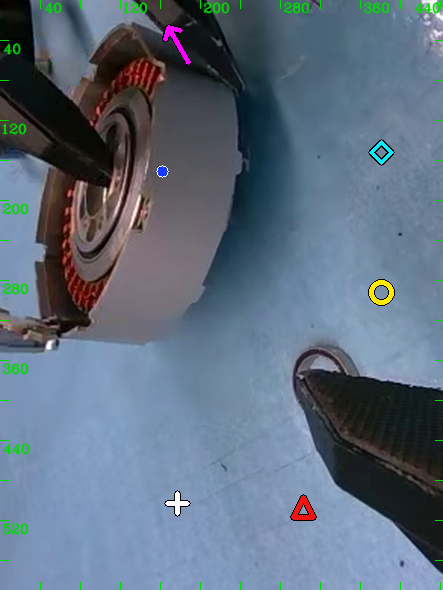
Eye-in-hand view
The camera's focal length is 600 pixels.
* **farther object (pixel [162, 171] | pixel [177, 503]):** Pixel [177, 503]
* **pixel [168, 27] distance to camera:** 5.9 inches
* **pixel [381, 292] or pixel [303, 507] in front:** Pixel [381, 292]
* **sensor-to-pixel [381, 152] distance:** 5.9 inches
